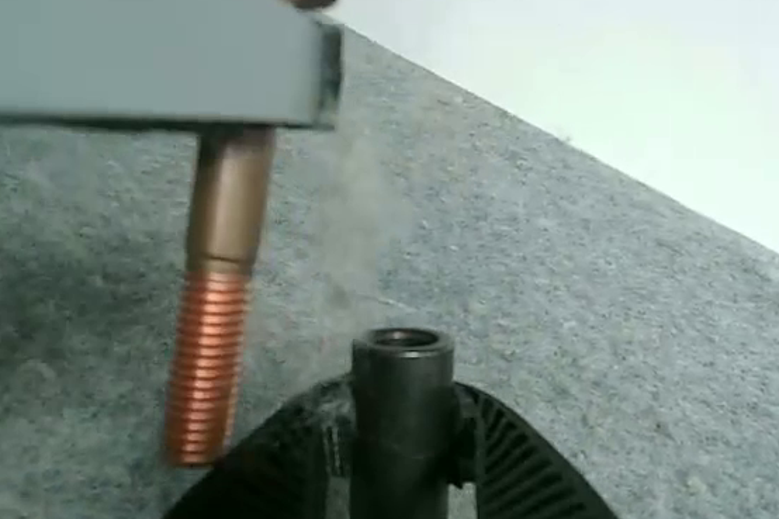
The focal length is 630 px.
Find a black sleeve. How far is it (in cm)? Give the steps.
Pixel: (402, 429)
Edge pixels: (353, 434), (457, 437)
Apparent size = sqrt((457 - 353)^2 + (437 - 434)^2) = 104 px
Physical size: about 1.9 cm
Distance from the camera = focal length * physical size / apparent size = 630 * 1.9 / 104 = 11.5 cm
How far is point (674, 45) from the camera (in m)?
0.389
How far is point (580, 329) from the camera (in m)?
0.284
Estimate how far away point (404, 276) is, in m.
0.277
